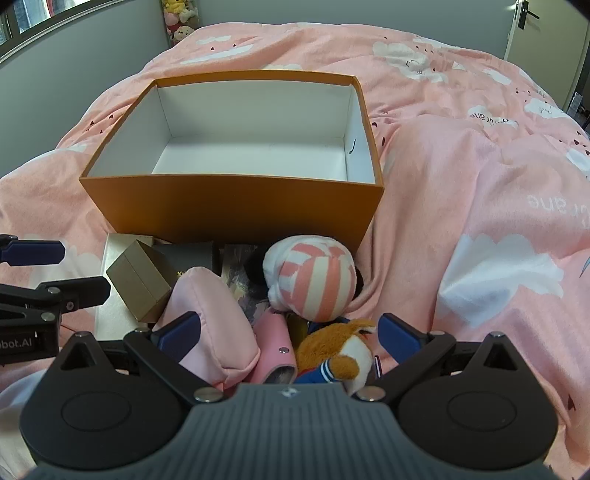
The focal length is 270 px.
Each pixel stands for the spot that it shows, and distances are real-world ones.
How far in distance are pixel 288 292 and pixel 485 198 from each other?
0.200 meters

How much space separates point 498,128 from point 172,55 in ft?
3.239

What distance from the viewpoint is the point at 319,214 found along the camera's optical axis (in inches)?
10.02

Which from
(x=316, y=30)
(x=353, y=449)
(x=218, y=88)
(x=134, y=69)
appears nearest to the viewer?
(x=353, y=449)

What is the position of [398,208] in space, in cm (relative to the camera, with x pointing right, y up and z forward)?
(11.7, 4.5, 28.4)

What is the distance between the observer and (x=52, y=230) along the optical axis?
0.267 m

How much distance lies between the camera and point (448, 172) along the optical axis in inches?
10.06

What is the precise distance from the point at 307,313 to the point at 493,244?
17.5 cm

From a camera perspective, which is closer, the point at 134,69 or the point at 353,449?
the point at 353,449

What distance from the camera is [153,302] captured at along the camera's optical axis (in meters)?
0.201

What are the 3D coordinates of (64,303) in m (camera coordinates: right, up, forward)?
(-0.124, -0.030, 0.113)

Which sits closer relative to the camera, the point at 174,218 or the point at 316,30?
the point at 174,218

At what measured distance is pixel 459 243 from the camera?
0.219 m

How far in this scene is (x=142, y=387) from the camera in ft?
0.177

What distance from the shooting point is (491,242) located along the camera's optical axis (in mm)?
199

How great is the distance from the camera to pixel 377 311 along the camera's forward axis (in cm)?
25.2

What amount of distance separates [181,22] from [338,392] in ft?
7.870

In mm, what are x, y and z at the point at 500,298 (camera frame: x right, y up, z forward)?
(157, -36, 161)

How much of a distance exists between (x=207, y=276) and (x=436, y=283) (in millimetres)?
202

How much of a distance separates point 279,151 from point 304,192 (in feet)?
0.654

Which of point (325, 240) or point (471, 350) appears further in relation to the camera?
point (325, 240)

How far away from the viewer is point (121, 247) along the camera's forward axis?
0.892 feet

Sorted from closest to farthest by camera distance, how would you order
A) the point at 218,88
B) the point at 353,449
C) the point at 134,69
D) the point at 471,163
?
the point at 353,449 < the point at 471,163 < the point at 218,88 < the point at 134,69
